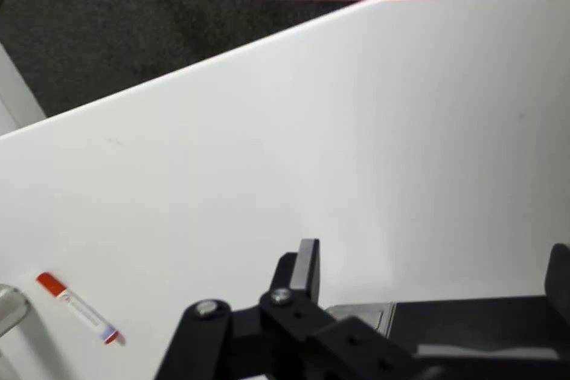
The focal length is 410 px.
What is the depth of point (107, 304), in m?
0.600
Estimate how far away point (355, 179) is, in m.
0.380
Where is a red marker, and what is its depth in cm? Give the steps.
Location: (80, 308)
Edge pixels: (42, 273), (114, 340)
Apparent size = sqrt((114 - 42)^2 + (340 - 273)^2) = 98 px
Real size ≈ 14.0 cm
Depth = focal length * real size / apparent size = 410 * 14.0 / 98 = 58.6 cm
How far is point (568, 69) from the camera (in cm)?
28.9
